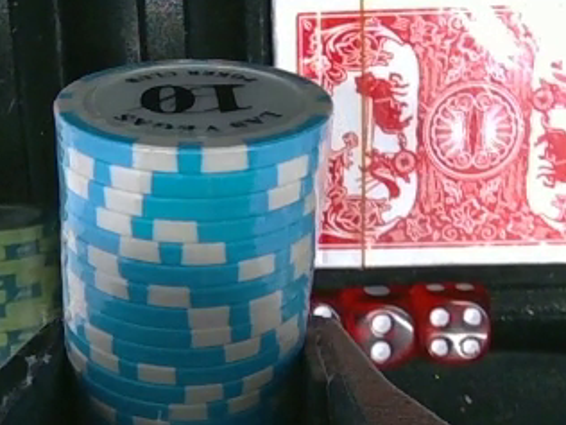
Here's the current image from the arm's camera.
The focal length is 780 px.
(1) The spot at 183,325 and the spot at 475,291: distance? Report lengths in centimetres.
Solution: Estimated: 10.5 cm.
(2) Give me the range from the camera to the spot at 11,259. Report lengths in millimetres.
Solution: Somewhere near 169 mm.
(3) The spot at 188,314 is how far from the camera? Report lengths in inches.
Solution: 4.1 in, roughly.
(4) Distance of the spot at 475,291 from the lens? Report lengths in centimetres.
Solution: 19.1 cm or so.
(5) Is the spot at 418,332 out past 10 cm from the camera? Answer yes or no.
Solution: Yes
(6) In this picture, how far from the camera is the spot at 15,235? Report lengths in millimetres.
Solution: The depth is 169 mm.
